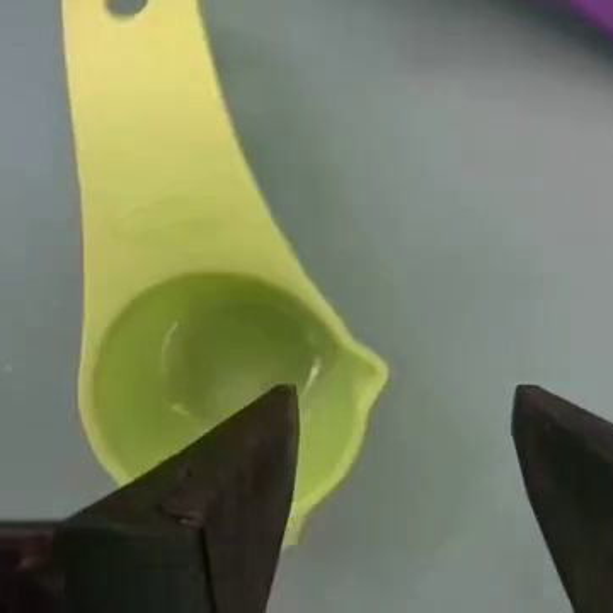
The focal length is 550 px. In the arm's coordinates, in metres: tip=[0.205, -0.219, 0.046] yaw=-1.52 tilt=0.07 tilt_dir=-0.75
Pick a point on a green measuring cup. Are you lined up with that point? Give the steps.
Green measuring cup: pixel (208, 365)
Spot straight below the gripper: (382, 319)
Error right in the image ≈ -0.053 m
Error up in the image ≈ -0.014 m
Image right, in the arm's axes = (cos(yaw), sin(yaw)) = (cos(-1.52), sin(-1.52)) = (0.051, -0.999)
Image up, in the arm's axes = (-sin(yaw), cos(yaw)) = (0.999, 0.051)
Move = error right × image right + error up × image up = -0.053 × (0.051, -0.999) + (-0.014) × (0.999, 0.051) = (-0.017, 0.052) m
Target = tip + move = (0.205, -0.219) + (-0.017, 0.052) = (0.188, -0.167) m
Distance to move = √((-0.017)² + 0.052²) = 0.055 m
Lined up (within 0.02 m)? 0.055 ≥ 0.02, so no
